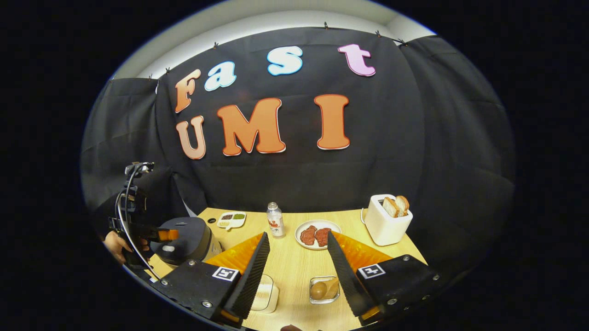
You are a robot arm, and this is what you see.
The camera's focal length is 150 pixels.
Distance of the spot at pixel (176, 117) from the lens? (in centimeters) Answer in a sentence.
The camera is separated from the spot at pixel (176, 117) by 70.6 centimeters.

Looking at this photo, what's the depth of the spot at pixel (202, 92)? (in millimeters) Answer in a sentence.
The spot at pixel (202, 92) has a depth from the camera of 634 millimeters.

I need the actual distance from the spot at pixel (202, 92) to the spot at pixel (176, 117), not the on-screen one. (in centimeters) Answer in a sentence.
The direct distance between the spot at pixel (202, 92) and the spot at pixel (176, 117) works out to 29.6 centimeters.

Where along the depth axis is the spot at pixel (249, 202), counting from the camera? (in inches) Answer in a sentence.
In camera coordinates, the spot at pixel (249, 202) has a depth of 33.0 inches.

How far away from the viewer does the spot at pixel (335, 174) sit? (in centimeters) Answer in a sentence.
The spot at pixel (335, 174) is at a depth of 71.4 centimeters.

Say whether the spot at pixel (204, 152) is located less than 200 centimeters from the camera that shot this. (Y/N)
Y

